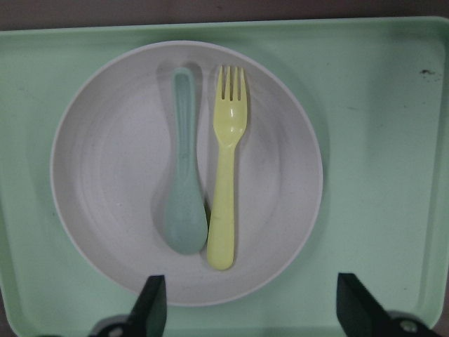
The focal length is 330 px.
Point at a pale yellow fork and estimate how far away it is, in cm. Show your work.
Location: (229, 110)
Endpoints: (220, 269), (233, 67)
Apparent span = √((233 - 220)² + (269 - 67)²) = 202 px
Physical span ≈ 16.3 cm
Distance = focal length × physical span / apparent span = 330 × 16.3 / 202 = 26.6 cm
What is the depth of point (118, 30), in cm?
23.7
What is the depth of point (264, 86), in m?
0.24
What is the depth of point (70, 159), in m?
0.25
